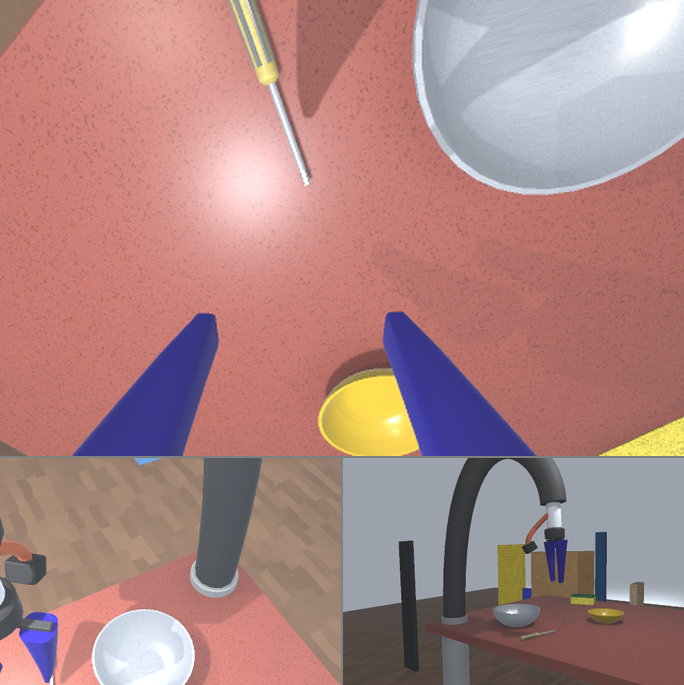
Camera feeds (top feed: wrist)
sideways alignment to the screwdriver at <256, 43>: left: 23 millimetres
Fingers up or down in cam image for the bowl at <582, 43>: up
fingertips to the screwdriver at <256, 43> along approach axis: 134 millimetres
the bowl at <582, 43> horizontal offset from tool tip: right: 154 millimetres
